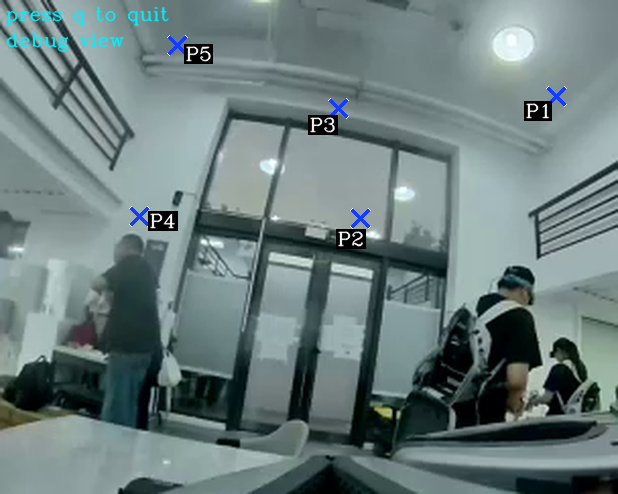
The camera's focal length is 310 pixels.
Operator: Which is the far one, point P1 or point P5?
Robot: point P5
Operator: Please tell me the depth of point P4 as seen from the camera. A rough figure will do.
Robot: 3.6 meters
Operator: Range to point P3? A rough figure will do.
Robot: 4.3 meters
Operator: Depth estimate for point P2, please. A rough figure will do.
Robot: 4.1 meters
